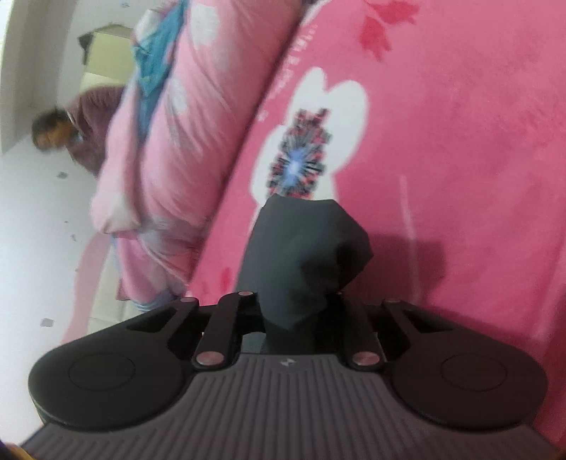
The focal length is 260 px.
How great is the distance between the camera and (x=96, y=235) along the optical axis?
4.570ft

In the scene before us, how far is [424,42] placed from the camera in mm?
154

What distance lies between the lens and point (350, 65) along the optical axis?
24.4 centimetres

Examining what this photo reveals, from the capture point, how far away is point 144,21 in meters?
0.491

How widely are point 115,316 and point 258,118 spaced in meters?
1.290

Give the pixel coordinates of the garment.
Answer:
(304, 255)

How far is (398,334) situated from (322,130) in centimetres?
23.3

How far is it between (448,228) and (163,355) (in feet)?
0.438

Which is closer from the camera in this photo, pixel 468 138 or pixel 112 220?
pixel 468 138

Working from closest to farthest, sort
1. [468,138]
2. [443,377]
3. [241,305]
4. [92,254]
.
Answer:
[443,377], [241,305], [468,138], [92,254]

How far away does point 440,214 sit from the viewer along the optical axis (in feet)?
0.409

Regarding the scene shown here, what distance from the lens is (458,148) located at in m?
0.121

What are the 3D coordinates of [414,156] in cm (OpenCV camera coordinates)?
(8.0, -4.1, 15.1)

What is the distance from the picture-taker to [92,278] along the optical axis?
119.9 centimetres

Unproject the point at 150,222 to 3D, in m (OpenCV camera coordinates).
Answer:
(-0.317, 0.002, 0.546)

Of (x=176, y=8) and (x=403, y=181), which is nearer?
(x=403, y=181)

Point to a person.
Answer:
(71, 130)

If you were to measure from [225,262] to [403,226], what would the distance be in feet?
1.155

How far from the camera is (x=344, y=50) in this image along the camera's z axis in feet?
0.853
